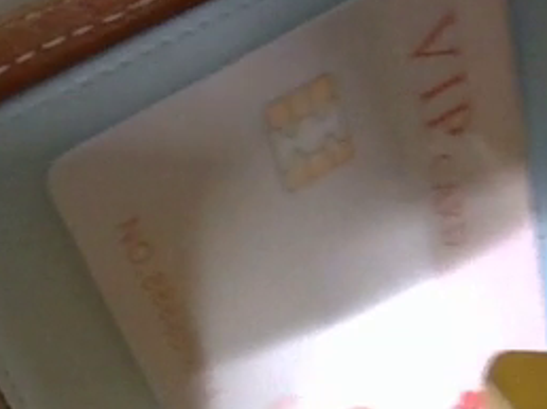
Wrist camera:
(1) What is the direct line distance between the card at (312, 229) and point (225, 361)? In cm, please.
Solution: About 1.8 cm.
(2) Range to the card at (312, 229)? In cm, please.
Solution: About 9.2 cm.
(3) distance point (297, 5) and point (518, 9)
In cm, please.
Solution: About 3.0 cm.
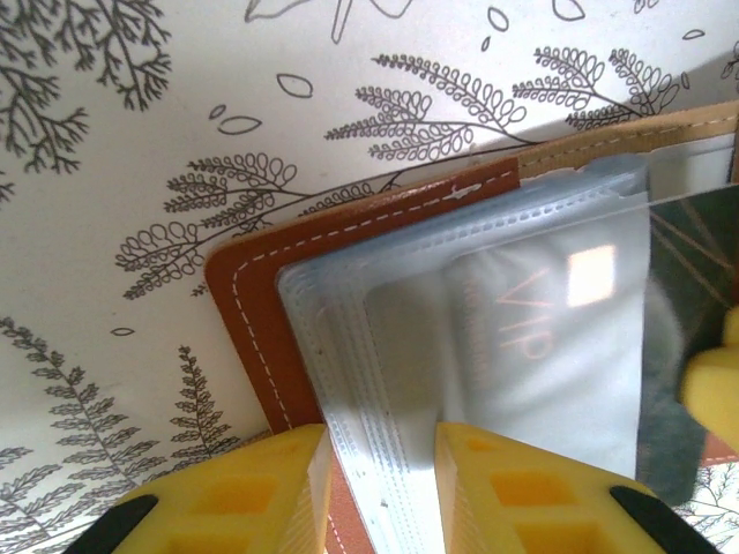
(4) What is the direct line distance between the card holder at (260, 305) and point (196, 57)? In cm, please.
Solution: About 3.9 cm.
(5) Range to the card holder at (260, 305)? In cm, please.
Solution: About 7.7 cm.
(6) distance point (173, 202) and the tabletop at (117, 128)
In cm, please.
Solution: About 1.2 cm.
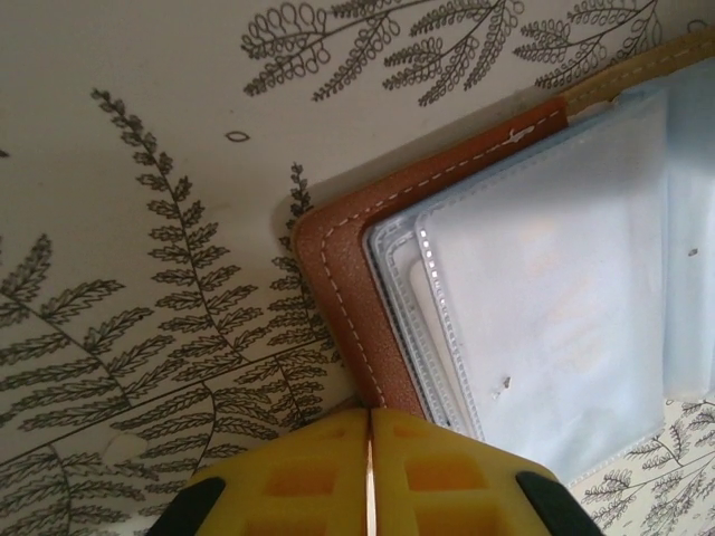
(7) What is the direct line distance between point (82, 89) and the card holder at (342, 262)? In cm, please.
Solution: About 4.5 cm.
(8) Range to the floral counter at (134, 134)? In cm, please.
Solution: About 6.0 cm.
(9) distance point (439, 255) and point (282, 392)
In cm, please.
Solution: About 4.0 cm.
